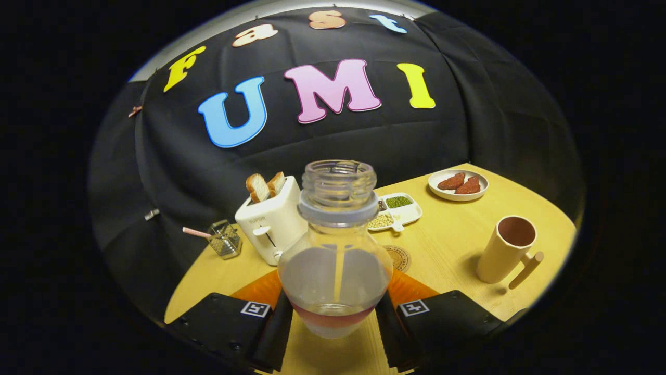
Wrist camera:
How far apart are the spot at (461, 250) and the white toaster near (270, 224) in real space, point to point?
about 36.0 cm

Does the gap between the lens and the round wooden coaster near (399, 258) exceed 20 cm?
yes

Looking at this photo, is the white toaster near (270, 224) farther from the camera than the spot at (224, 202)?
no

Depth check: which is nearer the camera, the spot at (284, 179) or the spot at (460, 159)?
the spot at (284, 179)

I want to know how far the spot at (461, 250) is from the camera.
about 24.2 cm

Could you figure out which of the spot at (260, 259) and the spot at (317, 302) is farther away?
the spot at (260, 259)

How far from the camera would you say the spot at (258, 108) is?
about 52.1 cm

